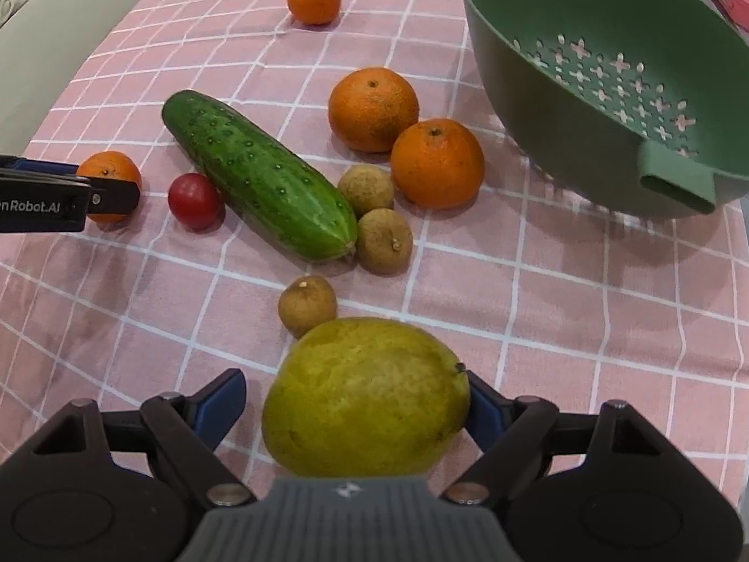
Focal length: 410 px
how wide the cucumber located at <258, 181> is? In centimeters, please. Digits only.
3.9
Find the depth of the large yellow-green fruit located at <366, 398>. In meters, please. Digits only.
0.097
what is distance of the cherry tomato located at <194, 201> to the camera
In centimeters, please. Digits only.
19.5
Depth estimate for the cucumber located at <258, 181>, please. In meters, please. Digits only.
0.172
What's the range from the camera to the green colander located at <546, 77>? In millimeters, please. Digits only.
117
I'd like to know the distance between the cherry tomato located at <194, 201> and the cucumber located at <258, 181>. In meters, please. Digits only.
0.045
